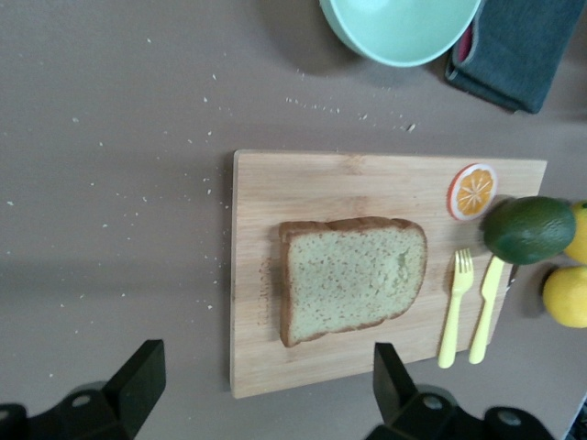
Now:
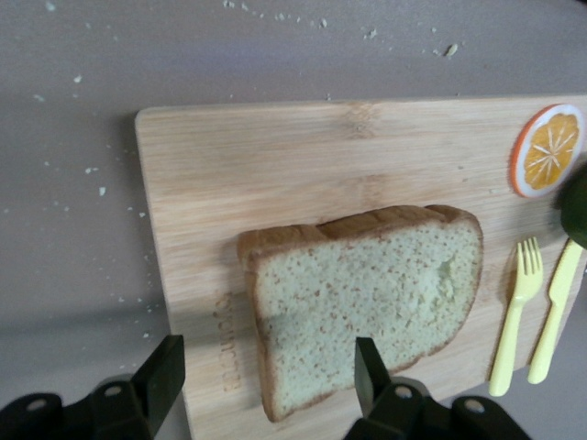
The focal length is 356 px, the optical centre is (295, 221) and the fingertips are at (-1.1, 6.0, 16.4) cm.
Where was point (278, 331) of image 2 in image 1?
[297, 283]
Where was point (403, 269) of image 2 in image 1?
[374, 254]
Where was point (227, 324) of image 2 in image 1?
[266, 278]
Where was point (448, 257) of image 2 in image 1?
[404, 250]
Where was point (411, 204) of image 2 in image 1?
[382, 216]
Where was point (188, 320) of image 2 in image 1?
[244, 272]
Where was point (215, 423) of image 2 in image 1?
[249, 346]
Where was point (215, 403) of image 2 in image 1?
[251, 332]
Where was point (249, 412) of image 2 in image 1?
[270, 343]
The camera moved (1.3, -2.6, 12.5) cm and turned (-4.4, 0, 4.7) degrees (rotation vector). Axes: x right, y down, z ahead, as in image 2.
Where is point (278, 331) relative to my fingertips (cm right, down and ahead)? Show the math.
Match in image 1: (297, 283)
Lens distortion: small
Corrected for the turn = (297, 283) rotated by (4.4, 0, -4.7) degrees = (301, 255)
Shift in y = 255 − 331 = -76 px
Pixels from centre = 255 − 221 = 34 px
Depth = (focal length × move down − pixels from centre × move ahead) ÷ shift = (356 × (-2.6) − 34 × 12.5) ÷ (-76) = (-925.6 − 425) ÷ (-76) = -1350.6 ÷ (-76) = 17.8 cm
Right of the camera = (x − centre x) × depth ÷ focal length = (278 − 295) × 17.8 ÷ 356 = -0.9 cm
Down from the camera = (y − centre y) × depth ÷ focal length = (331 − 221) × 17.8 ÷ 356 = 5.5 cm
Offset = (right, down, depth) − fingertips = (-0.9, 5.5, 17.8) − (-1.1, 6.0, 16.4) = (0.2, -0.5, 1.4) cm
If I closed now, would that point be between the fingertips? maybe
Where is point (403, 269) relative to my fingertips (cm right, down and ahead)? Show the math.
Match in image 1: (374, 254)
Lens distortion: small
Corrected for the turn = (374, 254) rotated by (4.4, 0, -4.7) degrees = (375, 220)
Shift in y = 220 − 269 = -49 px
Pixels from centre = 220 − 221 = -1 px
Depth = (focal length × move down − pixels from centre × move ahead) ÷ shift = (356 × (-2.6) − (-1) × 12.5) ÷ (-49) = (-925.6 − (-12.5)) ÷ (-49) = -913.1 ÷ (-49) = 18.6 cm
Right of the camera = (x − centre x) × depth ÷ focal length = (403 − 295) × 18.6 ÷ 356 = 5.6 cm
Down from the camera = (y − centre y) × depth ÷ focal length = (269 − 221) × 18.6 ÷ 356 = 2.5 cm
Offset = (right, down, depth) − fingertips = (5.6, 2.5, 18.6) − (-1.1, 6.0, 16.4) = (6.7, -3.5, 2.2) cm
If I closed now, would that point be between the fingertips? no
